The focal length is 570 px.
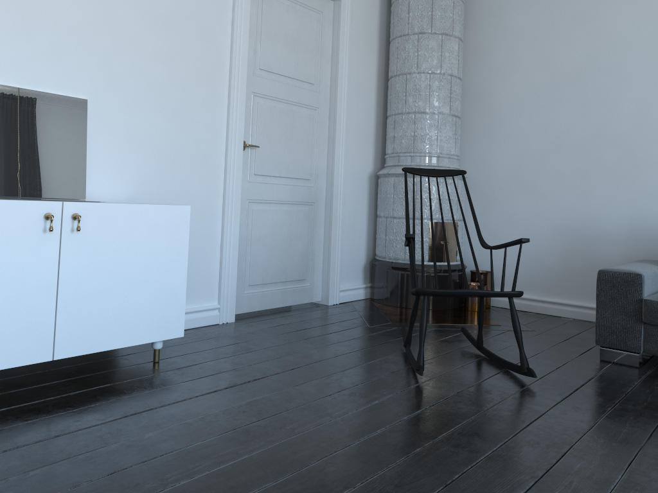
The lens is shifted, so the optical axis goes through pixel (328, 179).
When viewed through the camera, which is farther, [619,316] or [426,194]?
[426,194]

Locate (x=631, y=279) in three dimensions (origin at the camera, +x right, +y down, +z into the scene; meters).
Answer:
(1.55, 0.51, 2.89)

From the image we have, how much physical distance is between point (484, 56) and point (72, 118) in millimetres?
3307

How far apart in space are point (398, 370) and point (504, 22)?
3154 mm

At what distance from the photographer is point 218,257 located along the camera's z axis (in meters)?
3.49

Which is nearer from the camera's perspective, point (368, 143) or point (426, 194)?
point (426, 194)

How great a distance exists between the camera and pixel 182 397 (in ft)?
7.11

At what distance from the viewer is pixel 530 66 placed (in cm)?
448

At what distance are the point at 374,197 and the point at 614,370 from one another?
235 cm

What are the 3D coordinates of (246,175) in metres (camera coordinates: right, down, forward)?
(-0.55, -0.02, 3.74)

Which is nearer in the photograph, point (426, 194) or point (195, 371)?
point (195, 371)

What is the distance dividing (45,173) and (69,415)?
1180 mm

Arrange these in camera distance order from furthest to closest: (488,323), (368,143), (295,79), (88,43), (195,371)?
(368,143)
(295,79)
(488,323)
(88,43)
(195,371)

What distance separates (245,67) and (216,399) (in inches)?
84.1

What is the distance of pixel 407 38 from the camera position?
449 centimetres

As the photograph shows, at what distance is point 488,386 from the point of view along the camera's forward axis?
2470 mm

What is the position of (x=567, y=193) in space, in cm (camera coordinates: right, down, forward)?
(179, 11, 424)

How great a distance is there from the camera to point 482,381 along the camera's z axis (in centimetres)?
253

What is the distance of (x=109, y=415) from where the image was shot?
1963 millimetres

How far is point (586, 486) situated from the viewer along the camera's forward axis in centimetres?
159

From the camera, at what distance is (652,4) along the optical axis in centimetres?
395

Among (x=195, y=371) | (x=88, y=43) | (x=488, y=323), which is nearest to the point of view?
(x=195, y=371)

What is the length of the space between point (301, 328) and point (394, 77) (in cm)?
219
